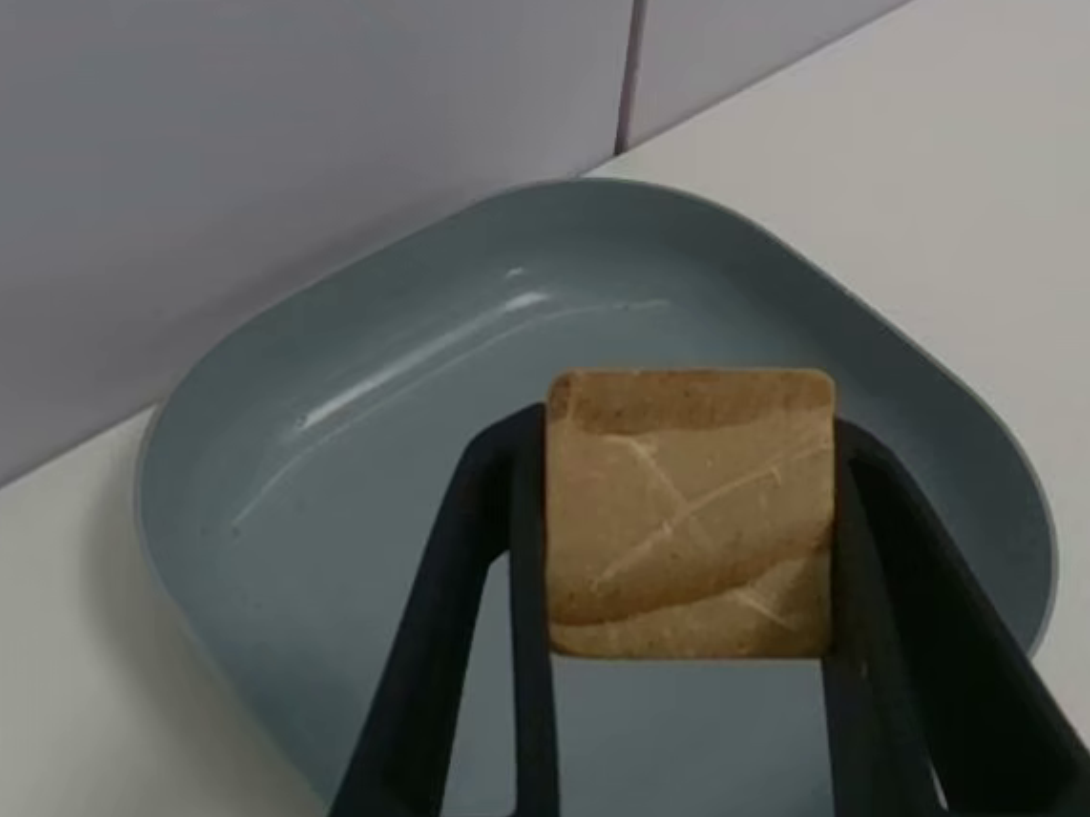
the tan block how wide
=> about 2.6 centimeters
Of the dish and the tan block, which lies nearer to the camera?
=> the tan block
